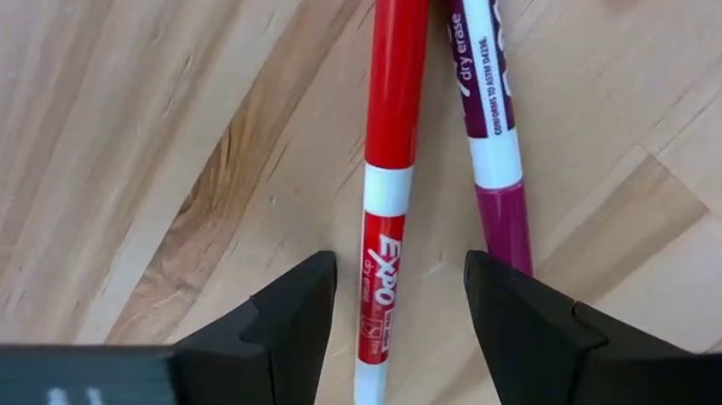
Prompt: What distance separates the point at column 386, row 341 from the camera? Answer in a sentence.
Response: The point at column 386, row 341 appears at a camera distance of 4.4 in.

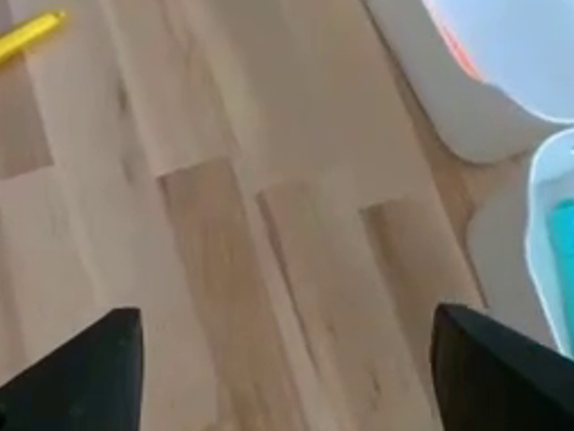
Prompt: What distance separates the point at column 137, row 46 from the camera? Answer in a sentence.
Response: The point at column 137, row 46 appears at a camera distance of 14.4 in.

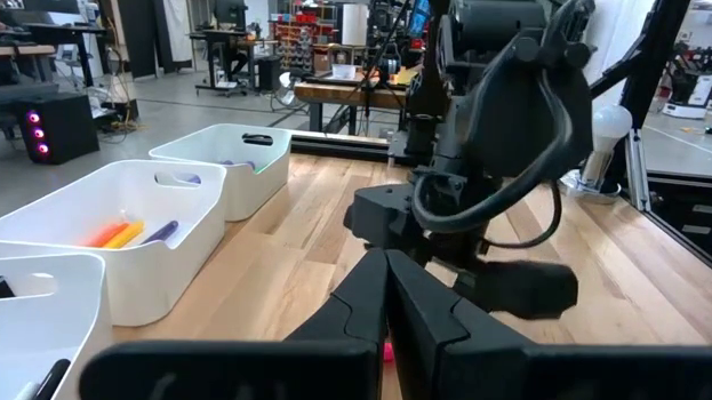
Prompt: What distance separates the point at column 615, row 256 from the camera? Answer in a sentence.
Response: The point at column 615, row 256 appears at a camera distance of 18.1 in.

